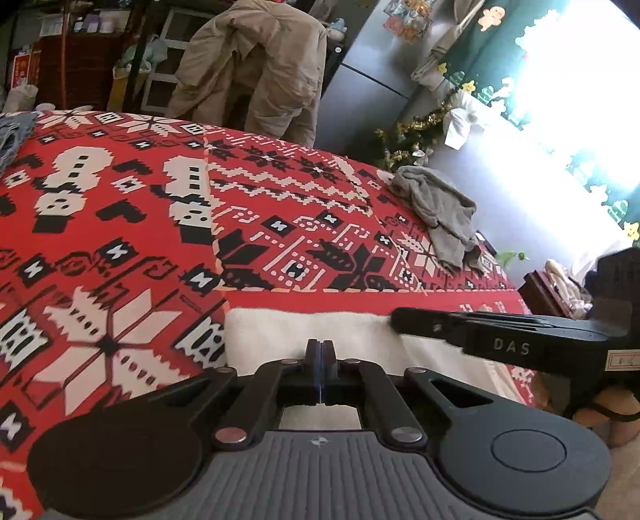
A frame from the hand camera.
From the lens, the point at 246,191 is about 307 mm away.
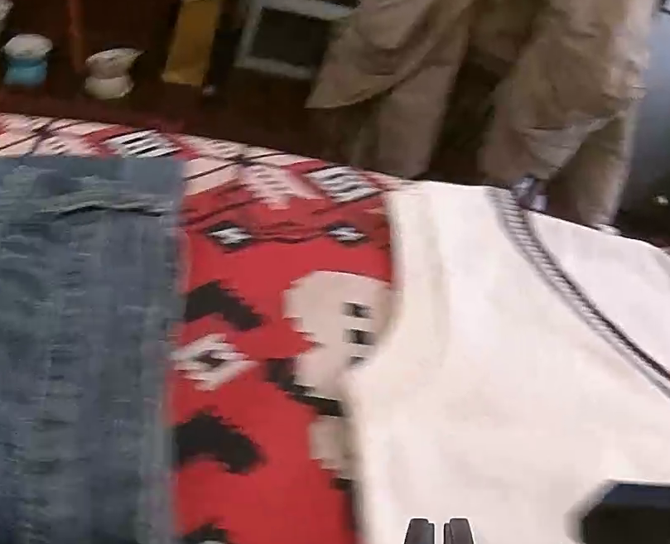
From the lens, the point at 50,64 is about 1451 mm away.
